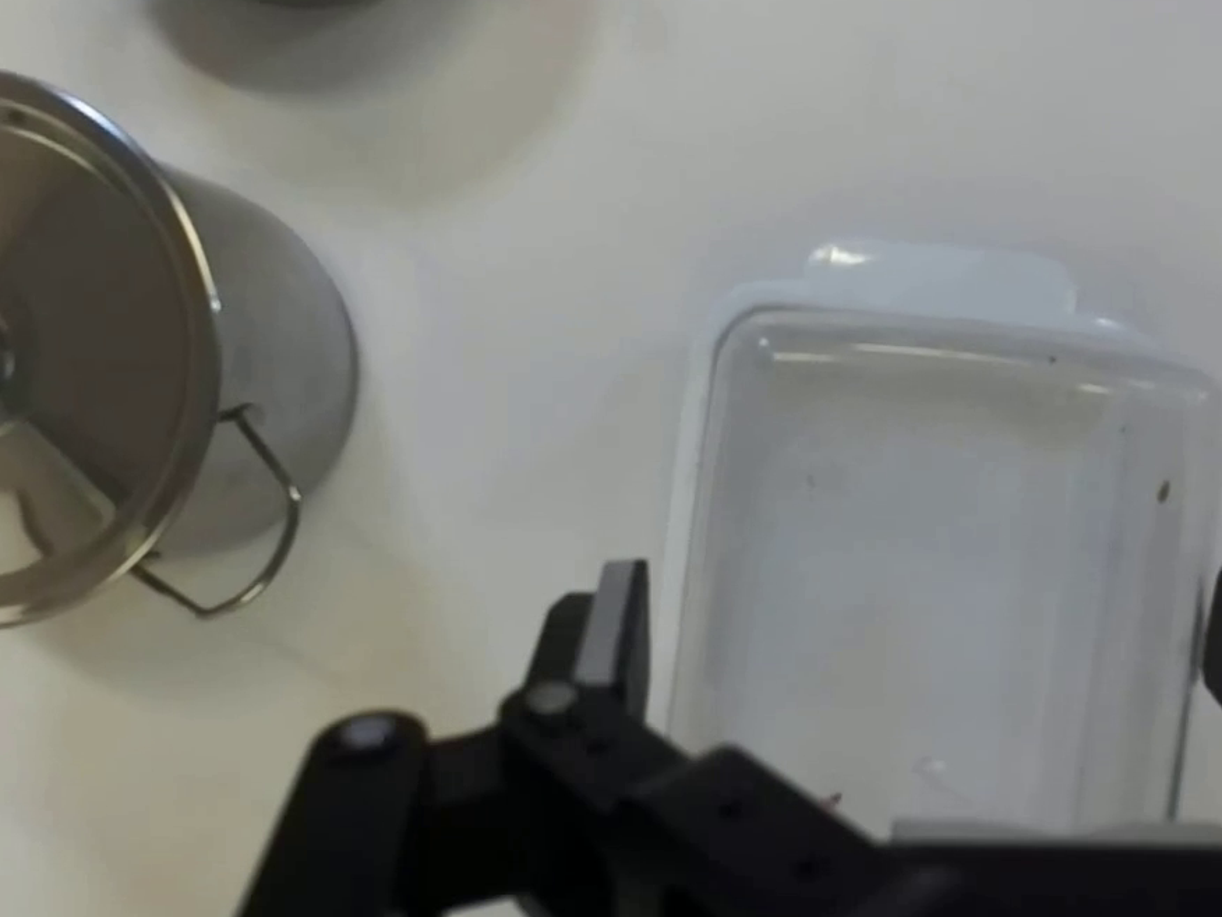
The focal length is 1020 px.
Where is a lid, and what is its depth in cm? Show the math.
Position in the image: (27, 297)
Edge pixels: (28, 80), (28, 619)
Apparent size = 619 - 80 = 539 px
True size ≈ 9.7 cm
Depth = focal length * true size / apparent size = 1020 * 9.7 / 539 = 18.4 cm
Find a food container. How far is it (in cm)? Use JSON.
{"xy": [950, 469], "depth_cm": 23.9}
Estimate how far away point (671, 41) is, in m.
0.248
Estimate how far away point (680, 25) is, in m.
0.248
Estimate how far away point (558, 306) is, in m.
0.253
